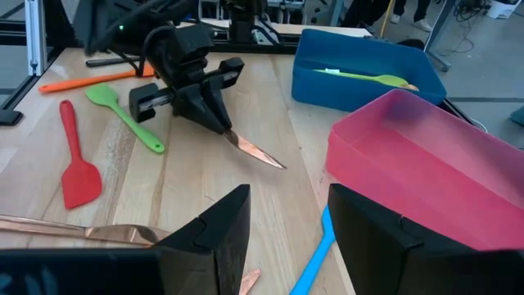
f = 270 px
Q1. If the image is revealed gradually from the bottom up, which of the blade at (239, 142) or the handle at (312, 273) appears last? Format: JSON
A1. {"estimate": "the blade"}

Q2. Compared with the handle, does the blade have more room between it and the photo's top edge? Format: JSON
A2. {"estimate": "no"}

